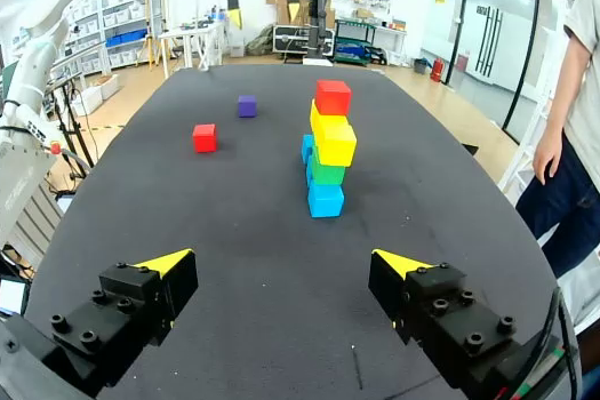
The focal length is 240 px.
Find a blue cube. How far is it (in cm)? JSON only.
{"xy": [326, 199], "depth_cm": 24.1}
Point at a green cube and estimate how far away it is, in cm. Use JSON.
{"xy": [324, 174], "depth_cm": 23.8}
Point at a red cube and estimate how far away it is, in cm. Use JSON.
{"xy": [334, 94], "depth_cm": 23.3}
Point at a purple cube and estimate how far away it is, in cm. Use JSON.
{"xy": [247, 102], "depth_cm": 40.6}
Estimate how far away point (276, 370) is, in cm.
13.2
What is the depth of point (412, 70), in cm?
414.4
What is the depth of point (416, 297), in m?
0.06
